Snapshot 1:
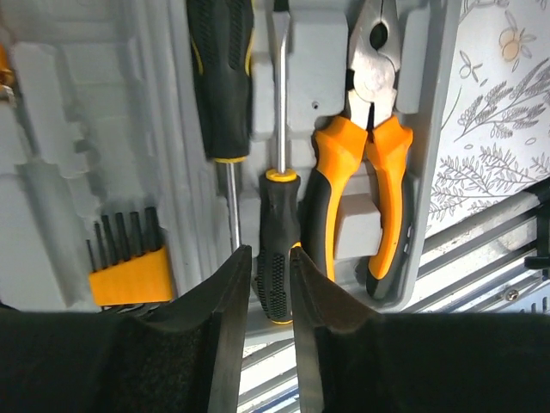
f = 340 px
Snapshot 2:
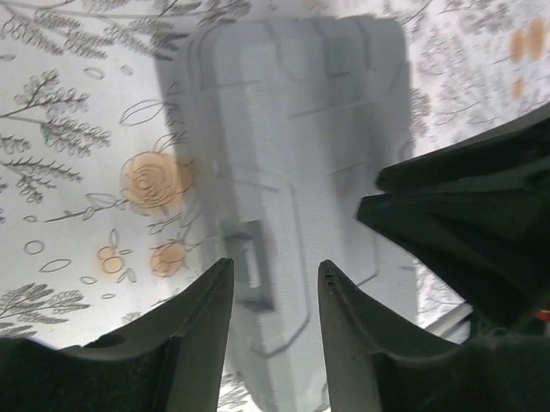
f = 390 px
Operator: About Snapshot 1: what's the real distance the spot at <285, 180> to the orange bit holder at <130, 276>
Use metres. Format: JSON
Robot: {"value_m": 0.087}
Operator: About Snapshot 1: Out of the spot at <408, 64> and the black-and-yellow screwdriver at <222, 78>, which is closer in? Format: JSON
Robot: {"value": "black-and-yellow screwdriver at <222, 78>"}
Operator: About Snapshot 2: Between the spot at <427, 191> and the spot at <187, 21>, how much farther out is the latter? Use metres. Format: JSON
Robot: {"value_m": 0.025}
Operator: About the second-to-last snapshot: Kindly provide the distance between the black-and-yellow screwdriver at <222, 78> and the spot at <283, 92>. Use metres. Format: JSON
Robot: {"value_m": 0.026}
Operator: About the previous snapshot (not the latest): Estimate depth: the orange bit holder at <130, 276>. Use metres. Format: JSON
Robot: {"value_m": 0.159}
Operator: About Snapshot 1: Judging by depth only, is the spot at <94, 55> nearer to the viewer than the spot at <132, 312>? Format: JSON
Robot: {"value": true}
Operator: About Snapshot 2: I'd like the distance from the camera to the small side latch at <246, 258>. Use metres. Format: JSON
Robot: {"value_m": 0.173}
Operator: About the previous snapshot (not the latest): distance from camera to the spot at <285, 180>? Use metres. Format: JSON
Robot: {"value_m": 0.153}
